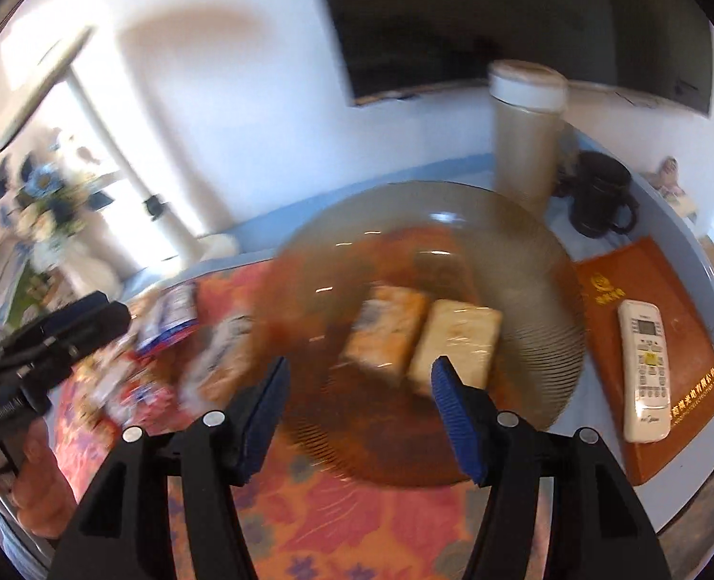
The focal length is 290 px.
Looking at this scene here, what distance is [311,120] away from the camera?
35.8 centimetres

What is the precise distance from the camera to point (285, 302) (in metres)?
0.262

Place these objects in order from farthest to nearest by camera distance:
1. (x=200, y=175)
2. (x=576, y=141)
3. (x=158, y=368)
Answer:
(x=200, y=175) > (x=576, y=141) > (x=158, y=368)

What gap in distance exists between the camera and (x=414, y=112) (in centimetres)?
36.8

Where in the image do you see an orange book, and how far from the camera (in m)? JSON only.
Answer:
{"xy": [597, 299], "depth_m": 0.215}

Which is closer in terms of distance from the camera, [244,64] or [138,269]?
[244,64]

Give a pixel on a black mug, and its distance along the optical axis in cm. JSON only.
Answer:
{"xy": [599, 198], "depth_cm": 23.5}

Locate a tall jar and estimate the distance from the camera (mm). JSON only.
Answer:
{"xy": [525, 132], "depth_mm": 199}

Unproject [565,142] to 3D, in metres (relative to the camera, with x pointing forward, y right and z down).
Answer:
(0.301, 0.297, -0.211)

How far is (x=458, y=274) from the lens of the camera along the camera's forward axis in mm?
276

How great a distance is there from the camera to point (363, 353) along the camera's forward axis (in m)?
0.227

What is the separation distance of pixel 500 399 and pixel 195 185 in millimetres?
486

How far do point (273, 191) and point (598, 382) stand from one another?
19.51 inches

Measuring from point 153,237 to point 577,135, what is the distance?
0.724 metres

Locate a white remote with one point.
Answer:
[645, 370]

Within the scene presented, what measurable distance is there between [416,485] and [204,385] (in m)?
0.217

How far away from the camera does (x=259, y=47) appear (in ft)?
0.851

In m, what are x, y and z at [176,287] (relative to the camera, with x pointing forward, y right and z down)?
(0.361, -0.256, -0.003)

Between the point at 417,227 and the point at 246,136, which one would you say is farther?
the point at 246,136

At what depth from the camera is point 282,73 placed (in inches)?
11.61

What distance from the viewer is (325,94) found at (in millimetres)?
330
